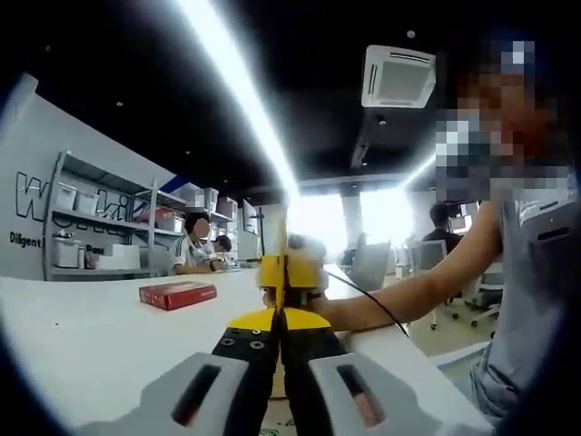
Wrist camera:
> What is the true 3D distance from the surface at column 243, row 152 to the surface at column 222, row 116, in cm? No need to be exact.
The distance is about 103 cm.
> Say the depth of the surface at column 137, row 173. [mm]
It's 2549 mm away.
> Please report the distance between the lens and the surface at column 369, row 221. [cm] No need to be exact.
Its depth is about 462 cm.
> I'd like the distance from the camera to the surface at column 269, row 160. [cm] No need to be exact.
I'd say 378 cm.
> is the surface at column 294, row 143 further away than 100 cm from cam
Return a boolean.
True
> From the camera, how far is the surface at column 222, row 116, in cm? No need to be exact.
It's 239 cm away.
